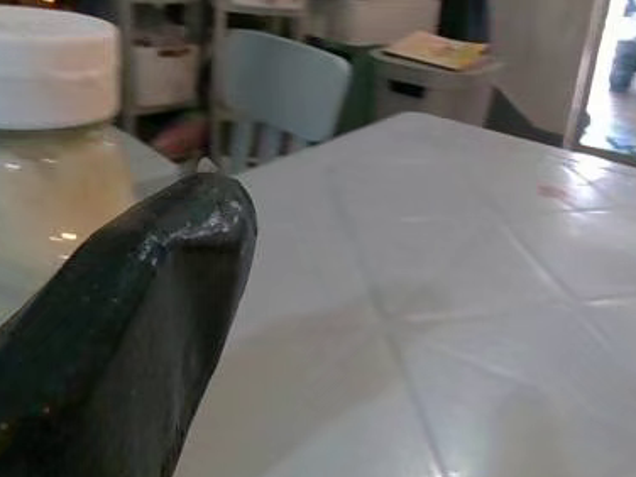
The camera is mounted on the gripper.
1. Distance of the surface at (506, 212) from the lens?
About 47.8 centimeters.
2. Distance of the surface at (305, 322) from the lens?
About 32.8 centimeters.
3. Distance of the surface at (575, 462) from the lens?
About 25.7 centimeters.
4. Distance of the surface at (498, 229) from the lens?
About 44.8 centimeters.
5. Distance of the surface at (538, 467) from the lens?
About 25.3 centimeters.
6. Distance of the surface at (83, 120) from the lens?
About 14.8 centimeters.
